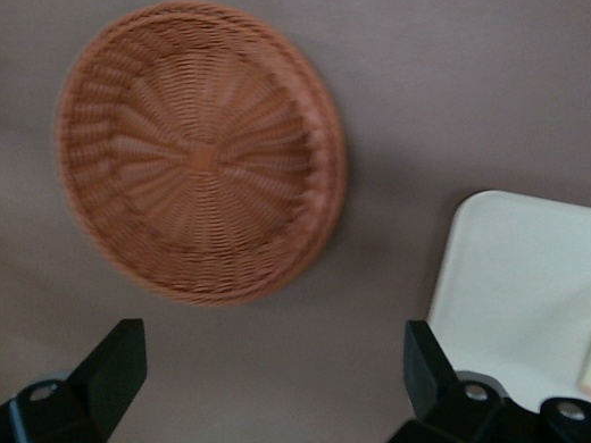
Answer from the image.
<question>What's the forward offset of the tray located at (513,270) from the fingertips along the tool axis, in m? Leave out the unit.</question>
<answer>0.269</answer>
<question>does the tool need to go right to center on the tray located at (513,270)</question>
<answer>yep</answer>
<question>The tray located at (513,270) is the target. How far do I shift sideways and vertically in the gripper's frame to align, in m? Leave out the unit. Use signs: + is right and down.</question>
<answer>(0.217, 0.080)</answer>
